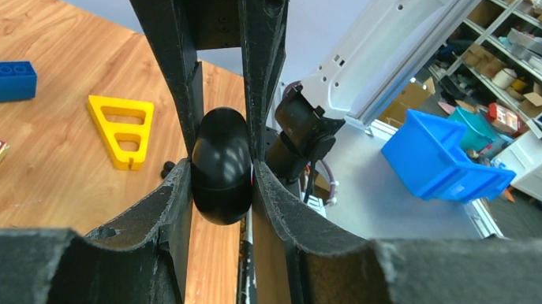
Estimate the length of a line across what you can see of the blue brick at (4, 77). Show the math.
True span ≈ 5.0 cm
Edges: (3, 61), (6, 100)
Apparent span = √((6 - 3)² + (100 - 61)²) = 39 px
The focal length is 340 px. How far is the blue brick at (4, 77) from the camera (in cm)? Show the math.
Distance from the camera = focal length × true span / apparent span = 340 × 5.0 / 39 = 43.6 cm
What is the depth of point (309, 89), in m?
0.457
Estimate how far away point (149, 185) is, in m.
0.436
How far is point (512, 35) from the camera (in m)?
4.112
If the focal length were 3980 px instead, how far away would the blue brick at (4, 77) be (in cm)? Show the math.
Distance from the camera = focal length × true span / apparent span = 3980 × 5.0 / 39 = 510.3 cm
